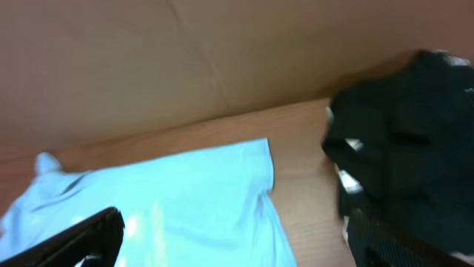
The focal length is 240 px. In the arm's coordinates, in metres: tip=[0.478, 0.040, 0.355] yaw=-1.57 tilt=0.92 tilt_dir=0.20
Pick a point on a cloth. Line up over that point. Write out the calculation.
Cloth: at (189, 197)
Spot straight below the gripper: (287, 246)
Gap right in the image ≈ -0.194 m
Gap up in the image ≈ 0.091 m
Image right, in the arm's axes = (cos(yaw), sin(yaw)) = (cos(-1.57), sin(-1.57)) = (0.001, -1.000)
Image up, in the arm's axes = (-sin(yaw), cos(yaw)) = (1.000, 0.001)
Move = gap right * image right + gap up * image up = -0.194 * (0.001, -1.000) + 0.091 * (1.000, 0.001) = (0.091, 0.194) m
New position = tip + move = (0.478, 0.040) + (0.091, 0.194) = (0.569, 0.234) m
Distance to move = sqrt(0.091^2 + 0.194^2) = 0.214 m
Lined up already (within 0.02 m)? 0.214 >= 0.02, so no
